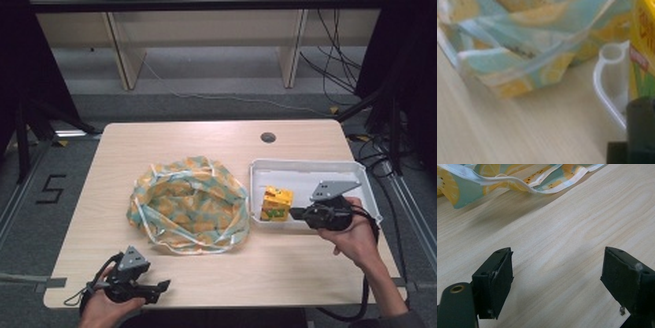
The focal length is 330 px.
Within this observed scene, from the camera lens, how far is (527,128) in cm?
22.9

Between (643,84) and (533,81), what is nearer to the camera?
(643,84)

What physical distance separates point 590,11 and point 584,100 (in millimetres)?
63

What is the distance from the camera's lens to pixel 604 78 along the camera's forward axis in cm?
20.2

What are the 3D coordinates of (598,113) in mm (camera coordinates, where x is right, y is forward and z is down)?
(36, 226, 21)

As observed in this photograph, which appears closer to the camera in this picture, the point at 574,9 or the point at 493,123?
the point at 574,9

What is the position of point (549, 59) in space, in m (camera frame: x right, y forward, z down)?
(0.003, 0.203, -0.013)

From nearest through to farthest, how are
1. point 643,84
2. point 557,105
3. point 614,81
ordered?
point 643,84, point 614,81, point 557,105

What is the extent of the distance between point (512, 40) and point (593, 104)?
0.227ft

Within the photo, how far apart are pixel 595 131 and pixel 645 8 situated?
0.361 feet

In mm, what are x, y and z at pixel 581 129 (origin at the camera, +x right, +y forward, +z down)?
(24, 221, 32)

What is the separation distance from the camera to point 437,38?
28.6 cm

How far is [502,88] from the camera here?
21.5 centimetres

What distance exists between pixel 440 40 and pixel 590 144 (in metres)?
0.15

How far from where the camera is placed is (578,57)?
0.783ft

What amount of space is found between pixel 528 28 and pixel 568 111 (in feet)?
0.20

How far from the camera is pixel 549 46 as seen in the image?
22.0 centimetres

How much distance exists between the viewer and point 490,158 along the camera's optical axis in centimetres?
22.1

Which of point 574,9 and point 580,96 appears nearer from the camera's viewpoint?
point 574,9

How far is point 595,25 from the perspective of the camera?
20.6cm

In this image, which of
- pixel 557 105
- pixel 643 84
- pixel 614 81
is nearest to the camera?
pixel 643 84

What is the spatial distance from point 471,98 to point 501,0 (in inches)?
3.31

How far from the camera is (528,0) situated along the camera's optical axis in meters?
0.25
